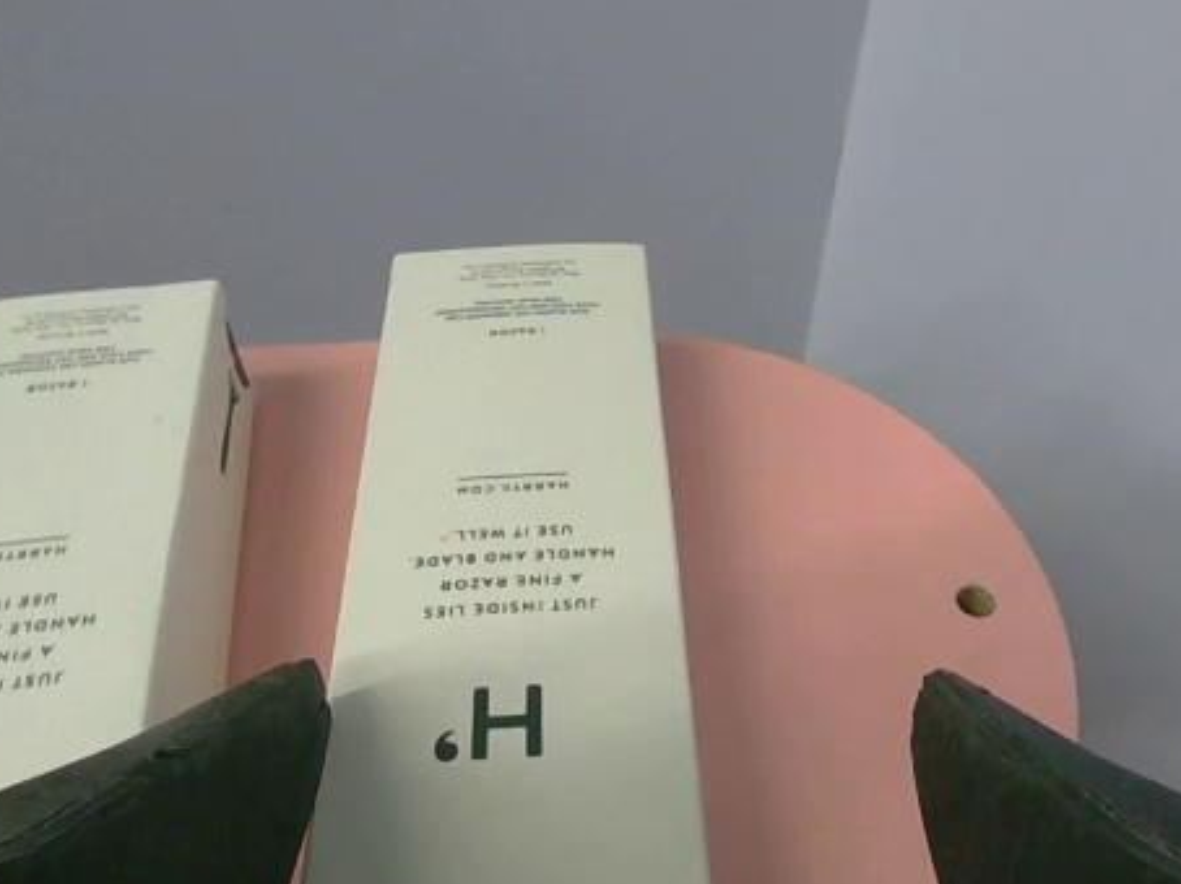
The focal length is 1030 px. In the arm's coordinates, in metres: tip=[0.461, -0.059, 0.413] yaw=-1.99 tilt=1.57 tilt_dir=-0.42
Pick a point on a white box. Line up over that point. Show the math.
White box: pixel (29, 609)
Spot straight below the gripper: (611, 713)
Error right in the picture: about -0.094 m
Error up in the picture: about 0.016 m
Picture right, in the arm's axes = (cos(yaw), sin(yaw)) = (cos(-1.99), sin(-1.99)) = (-0.407, -0.913)
Picture up, in the arm's axes = (-sin(yaw), cos(yaw)) = (0.913, -0.407)
Move = error right * picture right + error up * picture up = -0.094 * (-0.407, -0.913) + 0.016 * (0.913, -0.407) = (0.053, 0.079) m
Goal = tip + move = (0.461, -0.059) + (0.053, 0.079) = (0.514, 0.020) m
Distance to move = sqrt(0.053^2 + 0.079^2) = 0.095 m
Lined up before moving (within 0.02 m)? 0.095 >= 0.02, so no
